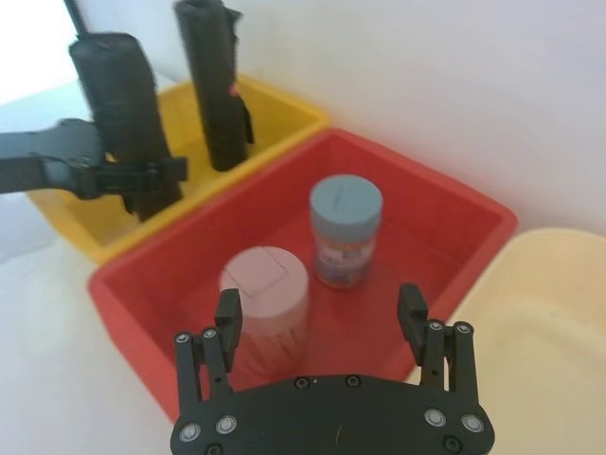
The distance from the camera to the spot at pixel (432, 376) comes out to 12.9 cm.
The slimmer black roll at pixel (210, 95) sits 33.7 cm from the camera.
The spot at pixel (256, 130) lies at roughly 42.4 cm from the camera.
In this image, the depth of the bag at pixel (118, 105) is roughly 25.3 cm.
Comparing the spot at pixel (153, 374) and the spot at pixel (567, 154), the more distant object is the spot at pixel (567, 154).
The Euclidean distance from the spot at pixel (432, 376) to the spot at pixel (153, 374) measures 13.4 cm.
